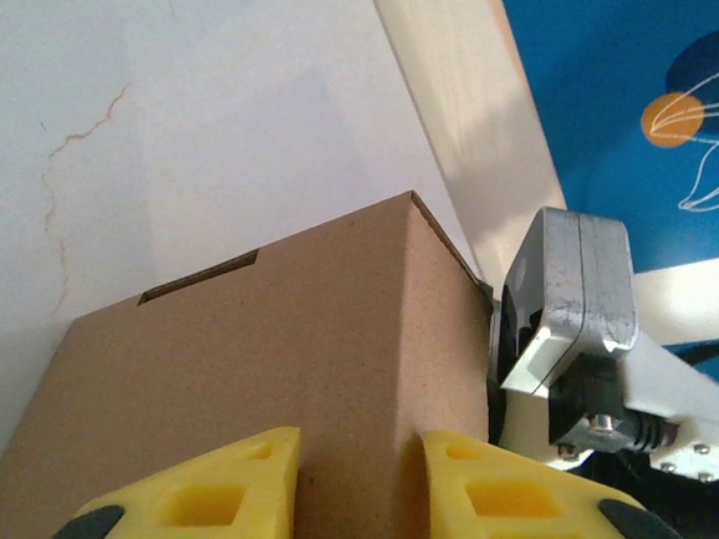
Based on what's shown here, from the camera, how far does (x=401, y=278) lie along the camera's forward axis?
0.11 m

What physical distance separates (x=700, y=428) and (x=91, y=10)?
12.06 inches

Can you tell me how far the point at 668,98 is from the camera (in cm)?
55.6

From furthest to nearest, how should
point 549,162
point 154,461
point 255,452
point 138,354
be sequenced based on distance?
point 549,162
point 138,354
point 154,461
point 255,452

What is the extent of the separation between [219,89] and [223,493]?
11.09 inches

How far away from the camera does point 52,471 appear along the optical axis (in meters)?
0.15

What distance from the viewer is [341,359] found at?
0.11 m

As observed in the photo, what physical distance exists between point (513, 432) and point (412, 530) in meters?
0.10

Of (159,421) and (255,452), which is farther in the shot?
(159,421)

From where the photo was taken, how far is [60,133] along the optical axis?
20.9 cm

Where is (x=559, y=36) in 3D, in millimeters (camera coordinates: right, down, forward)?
(230, -268, 561)

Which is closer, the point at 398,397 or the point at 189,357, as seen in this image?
the point at 398,397

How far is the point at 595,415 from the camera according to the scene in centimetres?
12.5

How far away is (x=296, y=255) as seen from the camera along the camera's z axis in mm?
136

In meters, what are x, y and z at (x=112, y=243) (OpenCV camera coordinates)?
(-0.112, -0.012, 0.219)

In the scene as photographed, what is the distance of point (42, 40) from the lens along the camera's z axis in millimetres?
211

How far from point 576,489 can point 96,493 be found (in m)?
0.12

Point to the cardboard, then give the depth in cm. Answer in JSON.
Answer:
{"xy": [266, 357], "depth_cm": 11.9}
